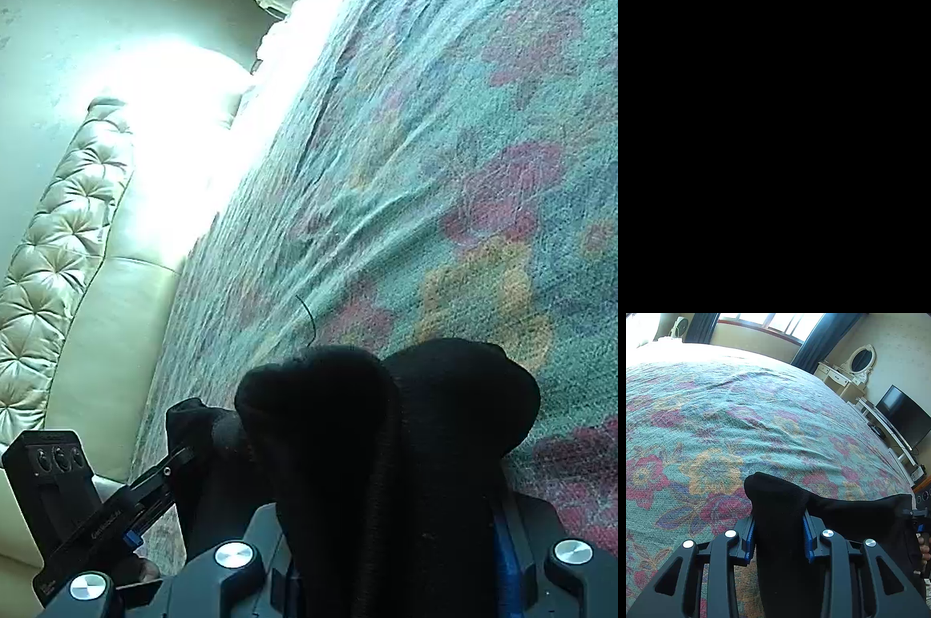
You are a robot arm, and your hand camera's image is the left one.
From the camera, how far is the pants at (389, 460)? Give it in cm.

Close to 9.4 cm.

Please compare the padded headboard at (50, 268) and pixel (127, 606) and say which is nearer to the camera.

The closer one is pixel (127, 606).

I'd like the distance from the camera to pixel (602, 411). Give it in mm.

About 116 mm from the camera.

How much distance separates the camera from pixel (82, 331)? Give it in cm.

It's roughly 126.8 cm from the lens.

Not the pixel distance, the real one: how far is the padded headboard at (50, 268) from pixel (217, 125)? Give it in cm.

Close to 77.2 cm.

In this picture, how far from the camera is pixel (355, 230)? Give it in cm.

Depth: 31.9 cm.

